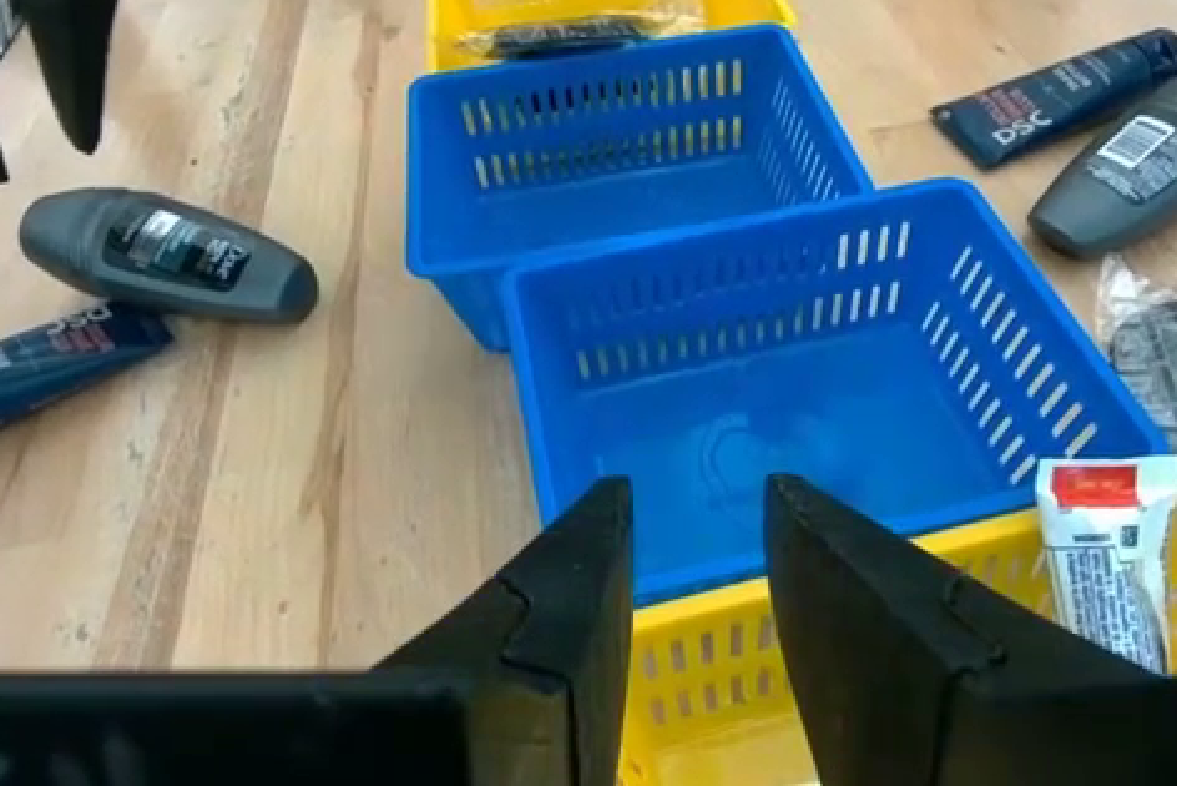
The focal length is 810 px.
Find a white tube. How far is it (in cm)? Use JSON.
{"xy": [1108, 550], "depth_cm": 17.3}
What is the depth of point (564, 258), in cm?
24.6
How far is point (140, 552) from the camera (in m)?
0.260
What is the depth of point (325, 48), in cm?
45.7
